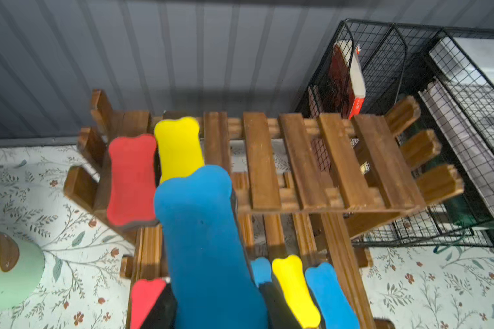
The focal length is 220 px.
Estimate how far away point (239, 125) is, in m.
0.236
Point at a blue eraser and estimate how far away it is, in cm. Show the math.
Position in the image: (340, 317)
Edge pixels: (319, 307), (344, 295)
Apparent size = sqrt((344 - 319)^2 + (307 - 295)^2) = 28 px
Actual size: about 3.3 cm
Distance = focal length * actual size / apparent size = 220 * 3.3 / 28 = 25.9 cm
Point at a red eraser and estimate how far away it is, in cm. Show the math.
Position in the image: (131, 151)
Edge pixels: (131, 138), (132, 227)
Apparent size = sqrt((132 - 131)^2 + (227 - 138)^2) = 89 px
Actual size: about 6.9 cm
Distance = focal length * actual size / apparent size = 220 * 6.9 / 89 = 17.1 cm
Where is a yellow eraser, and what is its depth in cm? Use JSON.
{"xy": [286, 268], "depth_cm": 25.6}
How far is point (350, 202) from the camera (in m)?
0.191
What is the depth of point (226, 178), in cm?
9.6
